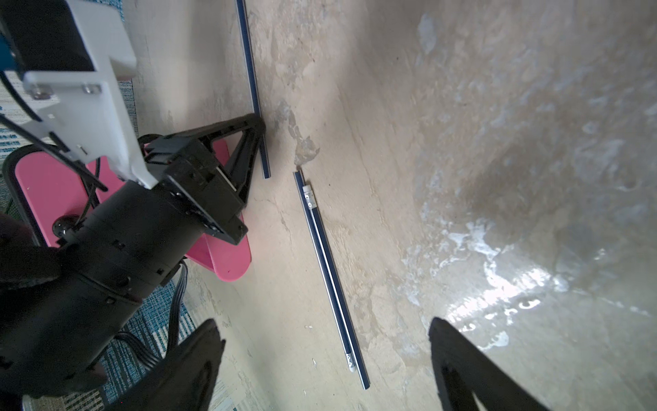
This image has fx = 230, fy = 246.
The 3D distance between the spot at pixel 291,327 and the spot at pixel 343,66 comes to 286 millimetres.
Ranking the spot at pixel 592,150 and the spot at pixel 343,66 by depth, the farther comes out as the spot at pixel 343,66.
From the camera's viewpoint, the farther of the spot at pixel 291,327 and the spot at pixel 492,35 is the spot at pixel 291,327.
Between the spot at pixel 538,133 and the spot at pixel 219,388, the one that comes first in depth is the spot at pixel 538,133.
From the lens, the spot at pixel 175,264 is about 174 millimetres away.
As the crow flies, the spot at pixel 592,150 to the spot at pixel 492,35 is 60 millimetres.
